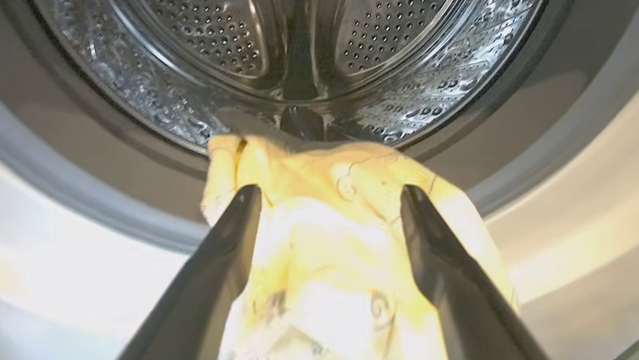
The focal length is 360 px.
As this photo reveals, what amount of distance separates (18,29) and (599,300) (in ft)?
1.405

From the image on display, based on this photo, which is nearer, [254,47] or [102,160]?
[102,160]

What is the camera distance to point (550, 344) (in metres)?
0.330

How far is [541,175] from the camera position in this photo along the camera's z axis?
20.7 cm

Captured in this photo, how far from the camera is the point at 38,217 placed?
22.2 cm

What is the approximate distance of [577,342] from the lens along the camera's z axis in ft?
1.088

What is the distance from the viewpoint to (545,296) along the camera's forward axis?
269mm

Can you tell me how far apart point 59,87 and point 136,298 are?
0.507ft

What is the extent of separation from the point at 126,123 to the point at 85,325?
154 millimetres

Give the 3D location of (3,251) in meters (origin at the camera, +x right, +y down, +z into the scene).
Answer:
(-0.201, 0.046, 0.231)

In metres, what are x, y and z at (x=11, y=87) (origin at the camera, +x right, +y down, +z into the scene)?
(-0.147, -0.044, 0.167)

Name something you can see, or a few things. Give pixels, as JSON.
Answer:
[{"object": "pale yellow soft garment", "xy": [334, 270]}]

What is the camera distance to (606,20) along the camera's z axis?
14.8cm

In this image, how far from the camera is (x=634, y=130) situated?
18.7cm

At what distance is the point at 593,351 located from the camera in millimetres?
351

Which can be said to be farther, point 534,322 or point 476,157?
point 534,322

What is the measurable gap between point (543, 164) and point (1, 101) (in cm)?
28.0
